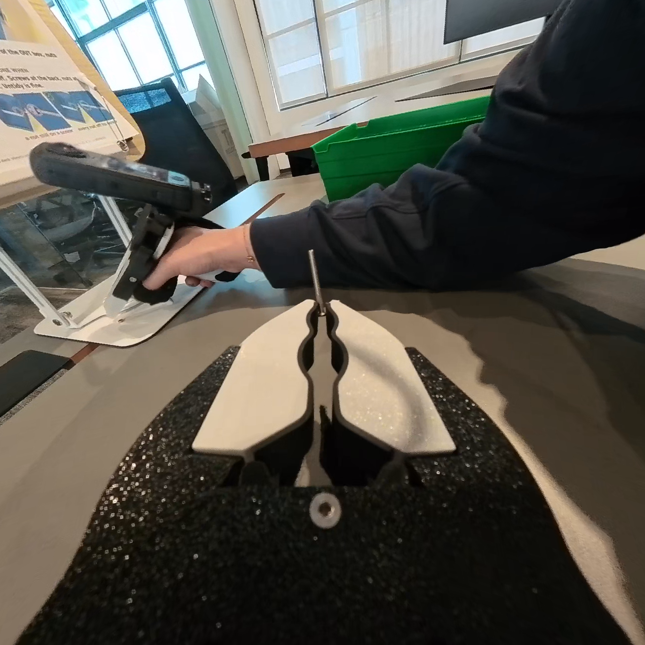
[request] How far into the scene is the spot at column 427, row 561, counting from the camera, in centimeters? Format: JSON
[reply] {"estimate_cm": 4.4}
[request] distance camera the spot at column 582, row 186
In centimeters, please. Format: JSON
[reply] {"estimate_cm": 16.5}
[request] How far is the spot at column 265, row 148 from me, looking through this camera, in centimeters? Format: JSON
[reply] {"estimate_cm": 75.8}
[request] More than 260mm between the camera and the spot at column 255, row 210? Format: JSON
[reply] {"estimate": true}
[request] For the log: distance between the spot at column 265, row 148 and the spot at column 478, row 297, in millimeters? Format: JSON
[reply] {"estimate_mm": 755}
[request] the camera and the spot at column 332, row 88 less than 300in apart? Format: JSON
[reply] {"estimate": true}
